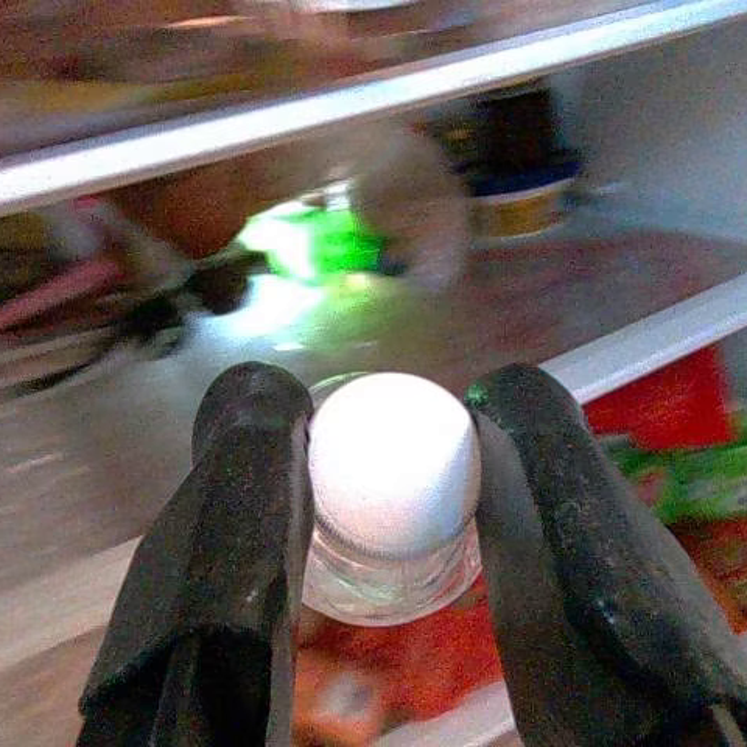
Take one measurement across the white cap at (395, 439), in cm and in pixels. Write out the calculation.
Real span ≈ 2.6 cm
Endpoints: (395, 374), (395, 557)
Span in pixels = 557 - 374 = 183 px
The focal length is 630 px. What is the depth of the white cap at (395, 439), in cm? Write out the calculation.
Depth = focal length * real span / span in pixels = 630 * 2.6 / 183 = 9.0 cm
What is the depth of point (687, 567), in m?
0.062
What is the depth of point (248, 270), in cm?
51.1
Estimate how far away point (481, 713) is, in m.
0.374
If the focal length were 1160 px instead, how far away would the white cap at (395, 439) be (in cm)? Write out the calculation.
Depth = focal length * real span / span in pixels = 1160 * 2.6 / 183 = 16.5 cm
